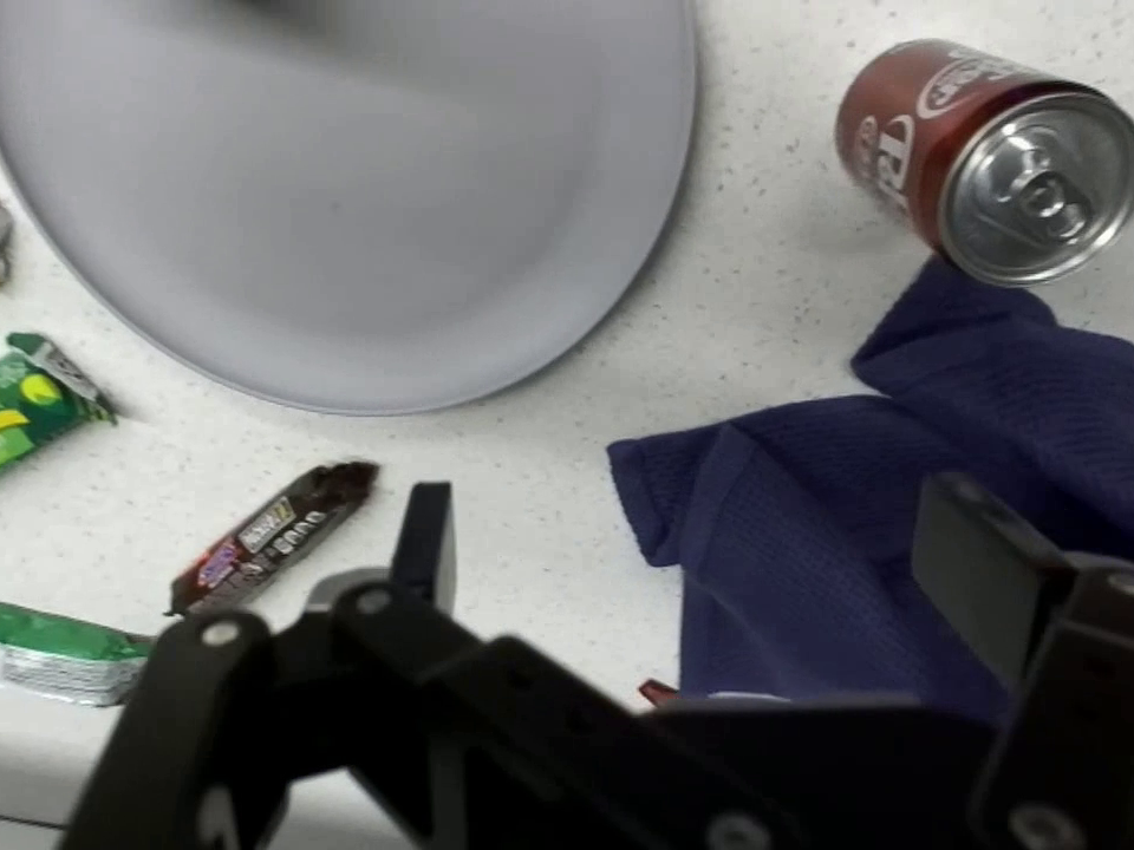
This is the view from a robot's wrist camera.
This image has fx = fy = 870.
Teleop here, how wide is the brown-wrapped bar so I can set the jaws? 3.2 cm
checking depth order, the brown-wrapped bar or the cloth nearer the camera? the cloth
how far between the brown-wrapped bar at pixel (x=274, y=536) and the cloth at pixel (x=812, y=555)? 24.0 cm
